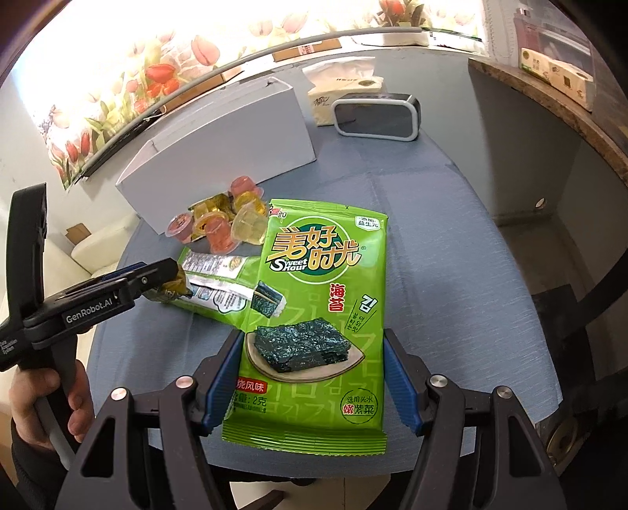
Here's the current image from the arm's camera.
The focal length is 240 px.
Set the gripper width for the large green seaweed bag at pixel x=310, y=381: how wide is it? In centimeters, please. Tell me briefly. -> Around 6.5 centimeters, I'd say.
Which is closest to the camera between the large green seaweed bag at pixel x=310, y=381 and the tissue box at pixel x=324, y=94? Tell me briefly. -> The large green seaweed bag sits closer.
